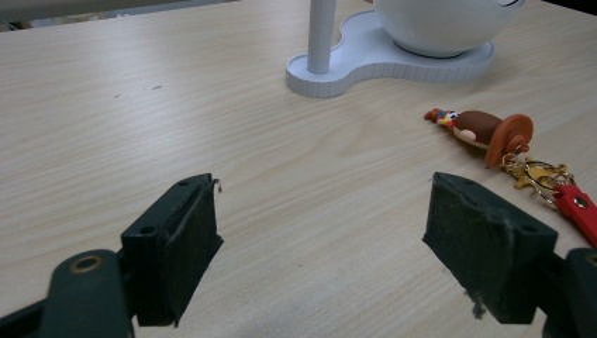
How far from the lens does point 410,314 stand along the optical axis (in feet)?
0.448

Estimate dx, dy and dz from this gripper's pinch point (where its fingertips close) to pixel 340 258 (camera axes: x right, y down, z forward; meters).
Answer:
(0.011, 0.039, 0.043)

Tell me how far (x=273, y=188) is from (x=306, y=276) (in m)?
0.059

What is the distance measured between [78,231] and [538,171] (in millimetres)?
275

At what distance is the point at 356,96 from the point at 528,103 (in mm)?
159

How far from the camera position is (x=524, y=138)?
193 millimetres

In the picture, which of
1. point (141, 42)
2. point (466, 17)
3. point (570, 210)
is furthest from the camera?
point (141, 42)

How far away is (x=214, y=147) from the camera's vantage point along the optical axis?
0.698 ft

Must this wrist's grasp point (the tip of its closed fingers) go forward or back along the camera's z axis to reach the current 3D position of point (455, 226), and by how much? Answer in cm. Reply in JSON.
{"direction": "back", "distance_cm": 2.9}

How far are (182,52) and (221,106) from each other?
0.115 metres

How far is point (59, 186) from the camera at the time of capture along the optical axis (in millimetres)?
185

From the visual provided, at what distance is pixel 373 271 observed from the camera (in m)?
0.151

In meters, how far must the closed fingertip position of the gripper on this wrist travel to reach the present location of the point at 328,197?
0.072

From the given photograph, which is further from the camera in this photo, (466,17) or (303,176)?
(466,17)

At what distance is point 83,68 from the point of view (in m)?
0.291

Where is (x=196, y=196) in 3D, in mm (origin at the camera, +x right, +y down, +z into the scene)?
(-28, 8, 85)

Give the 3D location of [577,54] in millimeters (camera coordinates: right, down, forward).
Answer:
(325, -132, 351)

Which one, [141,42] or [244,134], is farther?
[141,42]

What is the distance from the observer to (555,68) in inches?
12.91

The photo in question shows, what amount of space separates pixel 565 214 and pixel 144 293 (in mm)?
223

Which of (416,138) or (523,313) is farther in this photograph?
(416,138)

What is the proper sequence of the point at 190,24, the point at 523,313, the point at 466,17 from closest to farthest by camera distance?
the point at 523,313
the point at 466,17
the point at 190,24

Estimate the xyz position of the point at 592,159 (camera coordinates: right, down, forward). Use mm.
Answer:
(215, -6, 221)

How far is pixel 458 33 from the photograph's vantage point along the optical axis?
25.7cm

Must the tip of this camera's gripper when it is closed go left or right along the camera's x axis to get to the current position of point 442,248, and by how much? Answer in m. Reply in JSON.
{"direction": "right", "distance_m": 0.033}

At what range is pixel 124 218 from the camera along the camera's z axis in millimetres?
170
